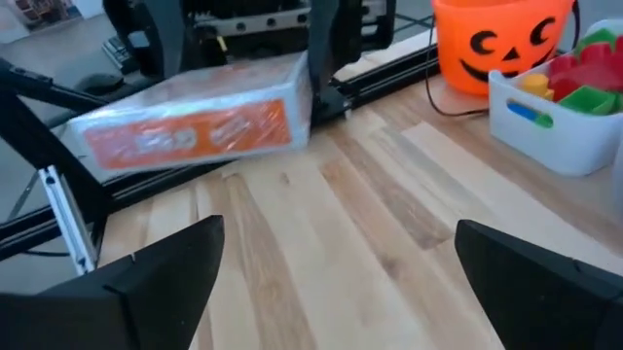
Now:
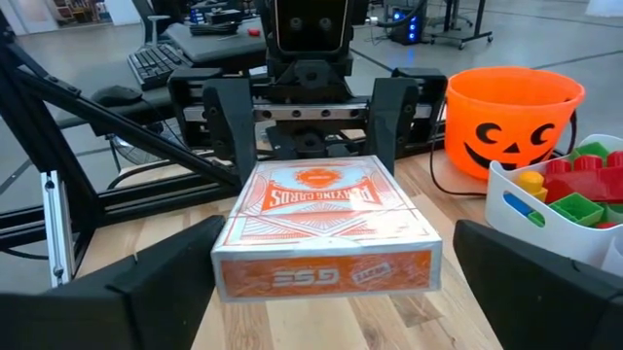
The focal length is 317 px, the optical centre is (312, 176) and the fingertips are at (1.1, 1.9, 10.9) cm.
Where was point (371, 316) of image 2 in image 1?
[386, 245]
